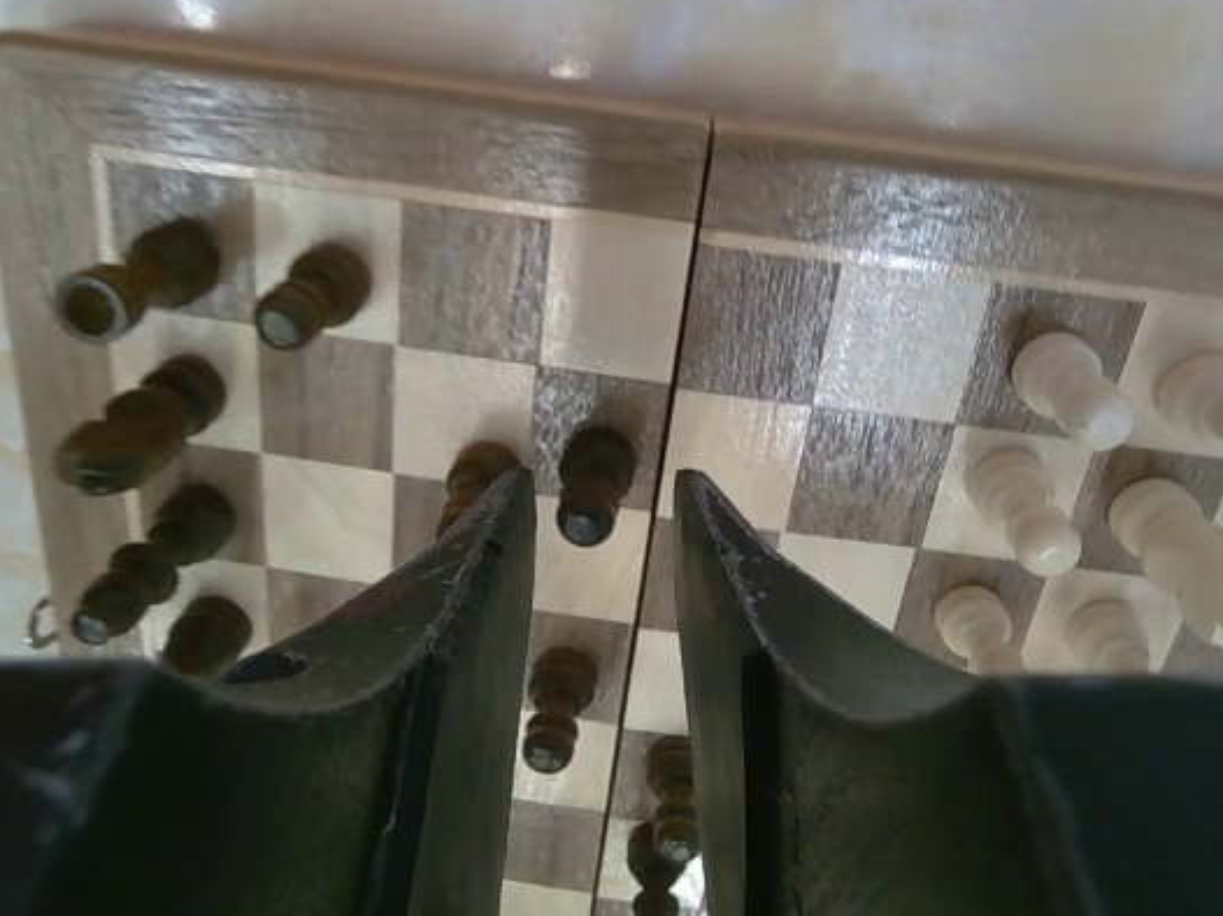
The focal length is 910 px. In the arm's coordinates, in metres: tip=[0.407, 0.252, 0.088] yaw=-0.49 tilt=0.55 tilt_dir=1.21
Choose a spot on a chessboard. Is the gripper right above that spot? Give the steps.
Chessboard: at (796, 310)
Spot straight below the gripper: (623, 395)
Offset right in the image ≈ 0.035 m
Offset up in the image ≈ 0.020 m
Image right, in the arm's axes = (cos(yaw), sin(yaw)) = (cos(-0.49), sin(-0.49)) = (0.882, -0.471)
Image up, in the arm's axes = (-sin(yaw), cos(yaw)) = (0.471, 0.882)
Move = offset right × image right + offset up × image up = 0.035 × (0.882, -0.471) + 0.020 × (0.471, 0.882) = (0.040, 0.001) m
Target = tip + move = (0.407, 0.252) + (0.040, 0.001) = (0.447, 0.253) m
Length of the move = √(0.040² + 0.001²) = 0.040 m
Lined up (within 0.02 m)? 0.040 ≥ 0.02, so no
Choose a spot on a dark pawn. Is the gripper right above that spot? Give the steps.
Dark pawn: at (170, 266)
Spot straight below the gripper: (623, 395)
Offset right in the image ≈ -0.086 m
Offset up in the image ≈ 0.028 m
Image right, in the arm's axes = (cos(yaw), sin(yaw)) = (cos(-0.49), sin(-0.49)) = (0.882, -0.471)
Image up, in the arm's axes = (-sin(yaw), cos(yaw)) = (0.471, 0.882)
Move = offset right × image right + offset up × image up = -0.086 × (0.882, -0.471) + 0.028 × (0.471, 0.882) = (-0.063, 0.065) m
Target = tip + move = (0.407, 0.252) + (-0.063, 0.065) = (0.344, 0.317) m
Length of the move = √((-0.063)² + 0.065²) = 0.091 m
Lined up (within 0.02 m)? 0.091 ≥ 0.02, so no
